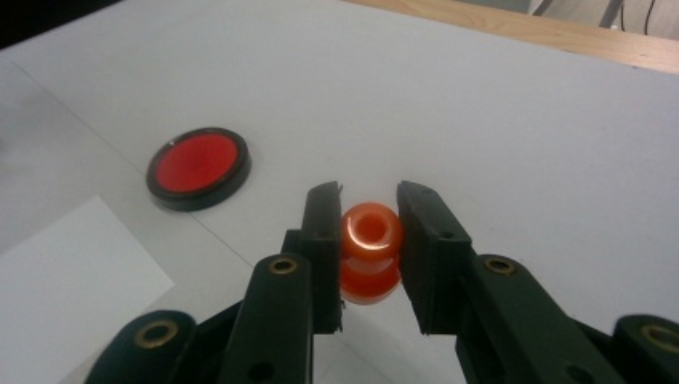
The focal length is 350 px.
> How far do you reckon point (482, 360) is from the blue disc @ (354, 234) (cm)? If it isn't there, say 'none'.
none
